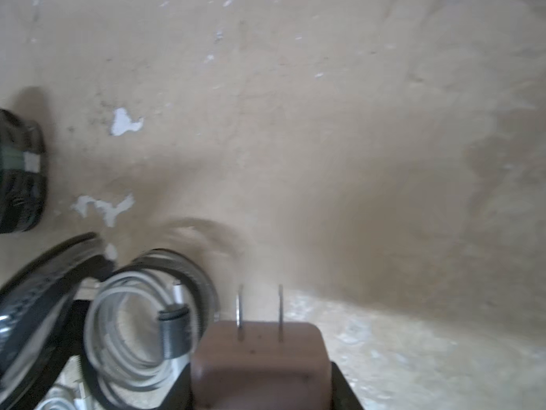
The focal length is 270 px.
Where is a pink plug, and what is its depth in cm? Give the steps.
Position in the image: (260, 373)
Edge pixels: (191, 377), (331, 375)
Size in pixels = sqrt((331 - 191)^2 + (377 - 375)^2) = 140 px
Actual size: about 3.8 cm
Distance from the camera = focal length * actual size / size in pixels = 270 * 3.8 / 140 = 7.3 cm
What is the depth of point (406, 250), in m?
0.143
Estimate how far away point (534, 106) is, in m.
0.126
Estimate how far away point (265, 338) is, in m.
0.084
